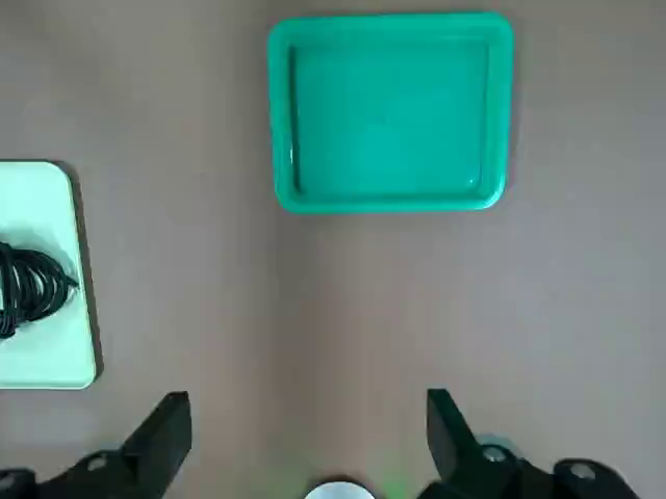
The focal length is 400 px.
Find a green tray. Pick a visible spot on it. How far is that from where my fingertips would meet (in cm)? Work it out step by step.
Where the fingertips would meet: pixel (312, 392), depth ≈ 15.6 cm
Green tray: pixel (391, 104), depth ≈ 58.2 cm
Ahead = object depth - fingertip depth = 58.2 - 15.6 = 42.6 cm
Right of the fingertips ≈ 9.2 cm
Down from the fingertips ≈ -26.8 cm
Straight-line distance = √(ahead² + right² + down²) = √(42.6² + 9.2² + (-26.8)²) = 51.2 cm
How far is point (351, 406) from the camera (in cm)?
69.0
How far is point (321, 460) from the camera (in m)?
0.714
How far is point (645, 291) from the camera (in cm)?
63.5
